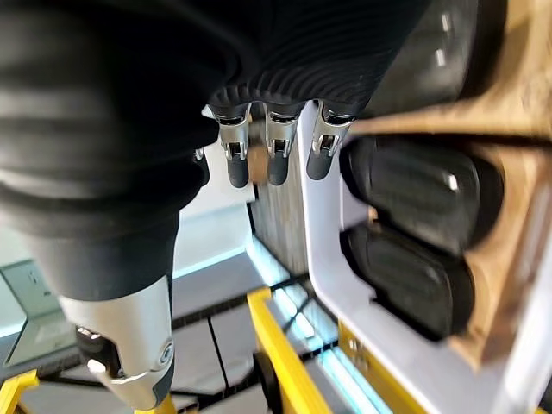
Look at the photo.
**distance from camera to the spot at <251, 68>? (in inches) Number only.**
2.6

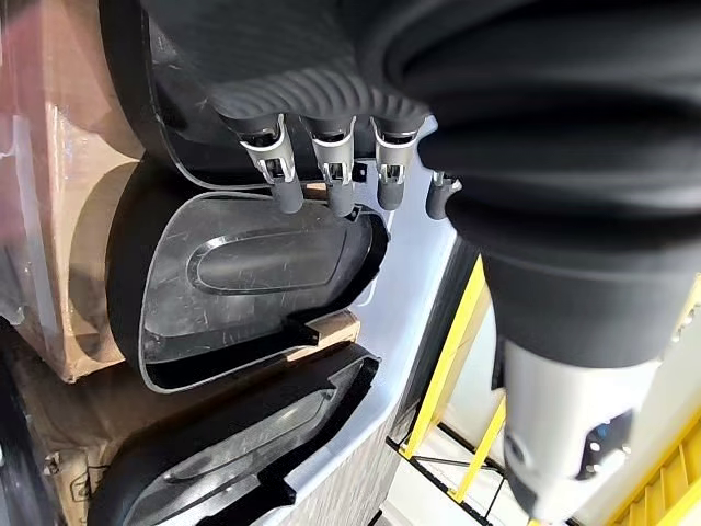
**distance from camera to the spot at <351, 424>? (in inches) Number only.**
16.9

